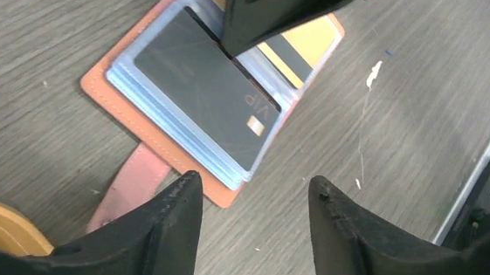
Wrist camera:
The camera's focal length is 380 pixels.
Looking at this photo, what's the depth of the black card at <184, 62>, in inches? 8.1 inches
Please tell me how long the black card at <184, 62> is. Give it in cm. 8.7 centimetres
